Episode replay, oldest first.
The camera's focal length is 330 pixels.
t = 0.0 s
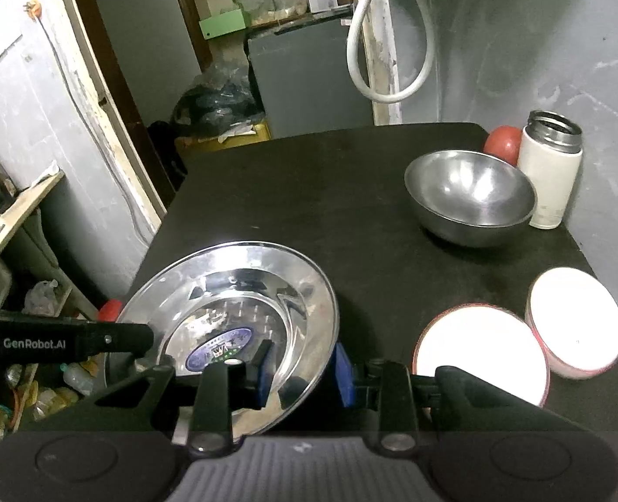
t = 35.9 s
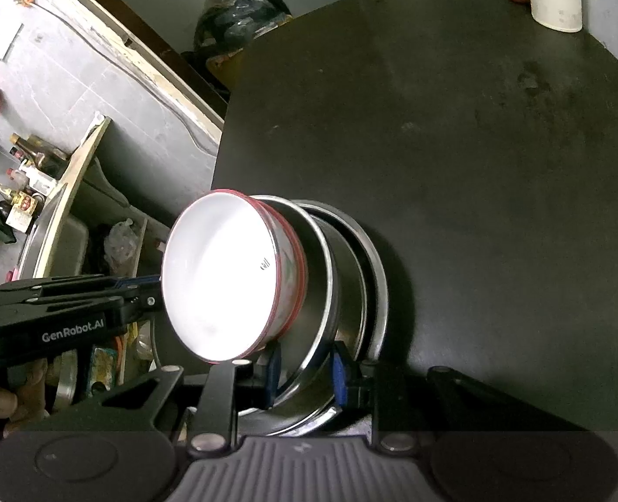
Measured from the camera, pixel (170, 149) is one hundred two centimetres away.
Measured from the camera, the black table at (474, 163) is twenty-three centimetres away.
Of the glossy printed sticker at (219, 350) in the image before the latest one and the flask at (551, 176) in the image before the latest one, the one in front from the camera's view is the glossy printed sticker.
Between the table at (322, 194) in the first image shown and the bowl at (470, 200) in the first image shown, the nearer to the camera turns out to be the bowl.
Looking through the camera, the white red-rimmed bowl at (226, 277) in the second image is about fifteen centimetres away.
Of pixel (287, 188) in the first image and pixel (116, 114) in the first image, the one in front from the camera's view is pixel (287, 188) in the first image.
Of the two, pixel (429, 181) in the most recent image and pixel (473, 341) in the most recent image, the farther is pixel (429, 181) in the most recent image.
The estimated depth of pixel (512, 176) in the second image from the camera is twenty-one centimetres.
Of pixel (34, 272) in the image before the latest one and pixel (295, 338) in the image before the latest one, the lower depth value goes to pixel (295, 338) in the image before the latest one.
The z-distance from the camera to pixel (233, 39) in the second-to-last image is one hundred fifty-seven centimetres.
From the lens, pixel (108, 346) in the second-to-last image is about sixteen centimetres away.
